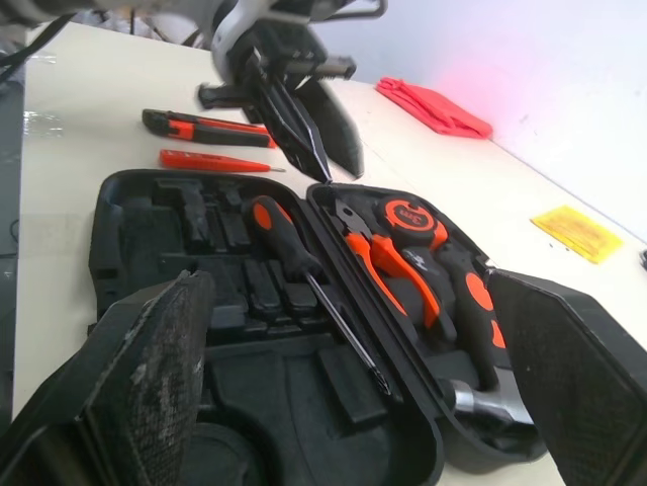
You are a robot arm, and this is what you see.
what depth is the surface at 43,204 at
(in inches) 10.7
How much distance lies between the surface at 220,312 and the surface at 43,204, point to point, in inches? 6.3
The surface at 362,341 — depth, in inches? 8.9
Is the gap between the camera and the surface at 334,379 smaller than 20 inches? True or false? true
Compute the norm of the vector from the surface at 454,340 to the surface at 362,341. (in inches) 2.8
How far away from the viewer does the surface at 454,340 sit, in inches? 10.1
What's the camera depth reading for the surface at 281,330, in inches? 8.8
